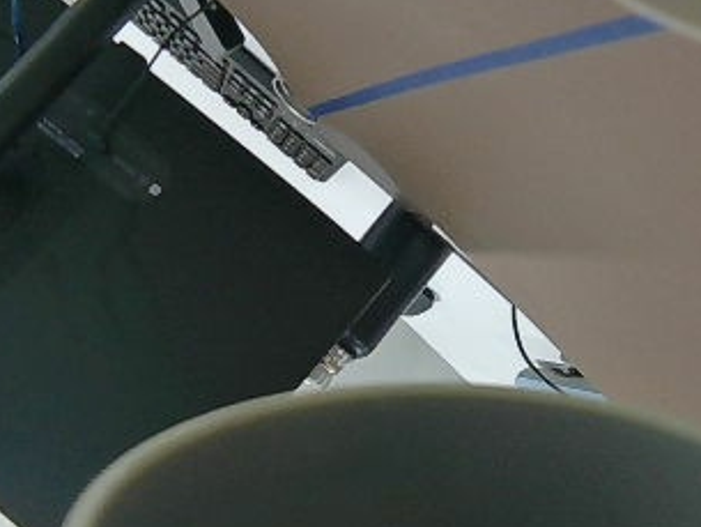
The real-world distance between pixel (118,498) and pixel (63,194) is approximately 27.2 inches.
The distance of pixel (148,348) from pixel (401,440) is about 25.1 inches.
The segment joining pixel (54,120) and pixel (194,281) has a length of 6.5 inches.
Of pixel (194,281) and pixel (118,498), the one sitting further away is pixel (194,281).
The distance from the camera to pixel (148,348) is 30.2 inches.
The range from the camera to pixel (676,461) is 5.5 inches.
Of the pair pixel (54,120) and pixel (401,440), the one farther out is pixel (54,120).
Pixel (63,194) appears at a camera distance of 31.0 inches.
